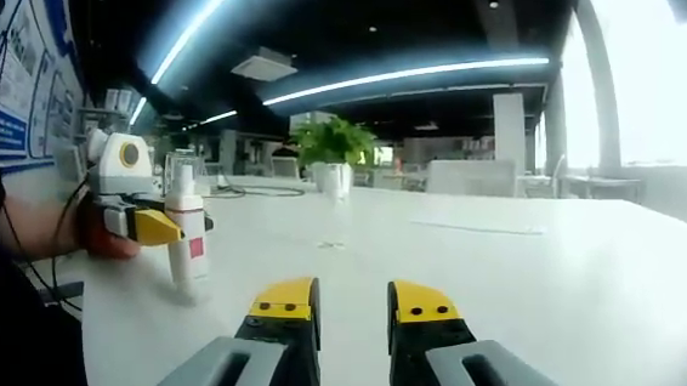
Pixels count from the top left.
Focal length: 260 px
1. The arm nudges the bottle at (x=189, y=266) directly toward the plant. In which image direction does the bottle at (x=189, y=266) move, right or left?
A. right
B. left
A.
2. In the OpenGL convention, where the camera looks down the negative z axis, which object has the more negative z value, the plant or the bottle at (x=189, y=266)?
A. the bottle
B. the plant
B.
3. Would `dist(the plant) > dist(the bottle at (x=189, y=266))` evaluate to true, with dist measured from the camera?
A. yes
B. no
A.
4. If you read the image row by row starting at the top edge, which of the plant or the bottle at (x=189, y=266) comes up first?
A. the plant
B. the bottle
A.
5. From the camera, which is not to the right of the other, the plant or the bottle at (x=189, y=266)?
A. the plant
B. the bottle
B.
